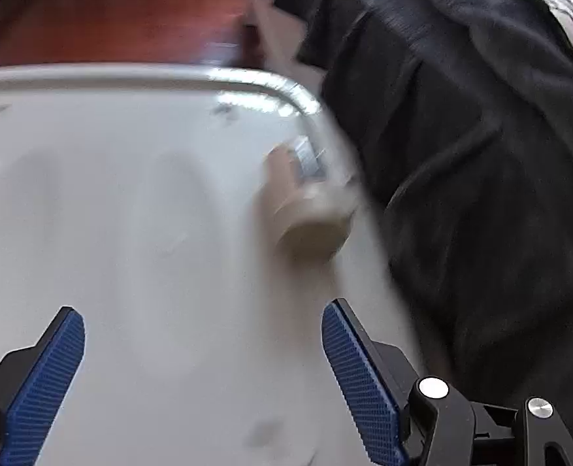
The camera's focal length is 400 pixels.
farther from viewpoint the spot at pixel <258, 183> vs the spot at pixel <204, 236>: The spot at pixel <258, 183>
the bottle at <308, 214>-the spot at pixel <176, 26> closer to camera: The bottle at <308, 214>
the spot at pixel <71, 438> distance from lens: 0.169 metres
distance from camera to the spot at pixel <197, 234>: 0.274 metres
